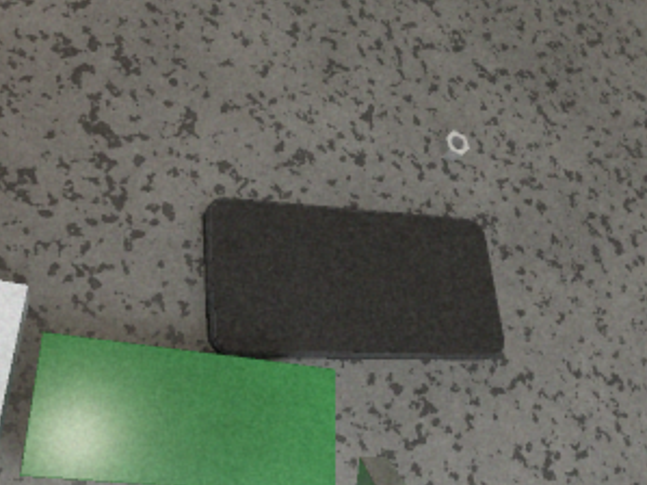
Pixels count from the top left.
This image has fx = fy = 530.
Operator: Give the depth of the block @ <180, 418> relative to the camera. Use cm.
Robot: 16.3
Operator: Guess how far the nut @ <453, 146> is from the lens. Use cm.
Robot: 32.7
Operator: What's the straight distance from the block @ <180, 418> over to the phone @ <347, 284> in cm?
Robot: 11.1
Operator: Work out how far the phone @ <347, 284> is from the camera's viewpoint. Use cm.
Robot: 25.2
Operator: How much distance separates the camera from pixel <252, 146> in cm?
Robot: 26.4
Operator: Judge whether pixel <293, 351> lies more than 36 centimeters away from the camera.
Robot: No
